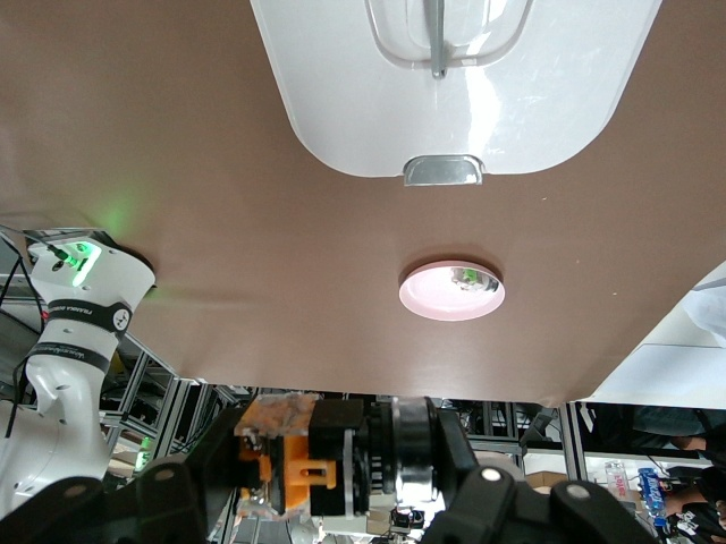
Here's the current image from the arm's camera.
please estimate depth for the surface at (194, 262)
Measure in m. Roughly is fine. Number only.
0.79

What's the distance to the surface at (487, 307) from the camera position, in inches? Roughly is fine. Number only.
32

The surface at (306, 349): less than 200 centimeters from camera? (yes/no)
Yes.

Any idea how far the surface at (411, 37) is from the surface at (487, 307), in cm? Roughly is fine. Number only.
61

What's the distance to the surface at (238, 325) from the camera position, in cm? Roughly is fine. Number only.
101

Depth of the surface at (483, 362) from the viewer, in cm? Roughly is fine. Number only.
106

